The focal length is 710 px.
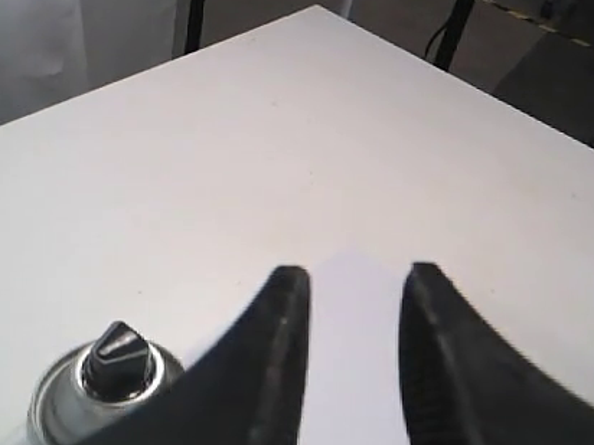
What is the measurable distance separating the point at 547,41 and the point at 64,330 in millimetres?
2962

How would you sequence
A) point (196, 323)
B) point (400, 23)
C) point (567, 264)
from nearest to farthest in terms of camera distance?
point (196, 323) < point (567, 264) < point (400, 23)

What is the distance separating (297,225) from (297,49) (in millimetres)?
298

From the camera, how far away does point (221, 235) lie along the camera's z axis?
553 mm

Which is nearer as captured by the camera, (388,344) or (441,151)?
(388,344)

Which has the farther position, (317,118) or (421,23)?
(421,23)

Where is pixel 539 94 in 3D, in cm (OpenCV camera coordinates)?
(92.9, -48.8, 262.8)

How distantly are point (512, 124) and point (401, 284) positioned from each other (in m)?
0.317

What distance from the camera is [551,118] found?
2503 mm

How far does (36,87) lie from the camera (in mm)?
776

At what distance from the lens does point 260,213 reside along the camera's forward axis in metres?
0.580

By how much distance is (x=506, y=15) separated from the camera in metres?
3.136

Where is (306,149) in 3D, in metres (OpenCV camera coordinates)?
(0.009, -0.069, 0.660)

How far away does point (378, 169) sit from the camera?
658 mm

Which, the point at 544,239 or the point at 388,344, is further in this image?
the point at 544,239

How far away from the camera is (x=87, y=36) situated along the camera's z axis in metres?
0.935

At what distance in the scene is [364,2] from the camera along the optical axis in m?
2.970

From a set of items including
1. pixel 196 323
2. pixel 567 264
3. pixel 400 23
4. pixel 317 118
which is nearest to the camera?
pixel 196 323

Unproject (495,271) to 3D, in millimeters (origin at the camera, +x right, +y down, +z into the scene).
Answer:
(164, 41, 583)

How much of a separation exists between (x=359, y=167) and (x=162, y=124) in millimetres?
183

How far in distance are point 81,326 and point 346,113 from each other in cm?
35.9

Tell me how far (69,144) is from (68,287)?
6.12 inches

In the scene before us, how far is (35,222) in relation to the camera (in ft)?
1.732
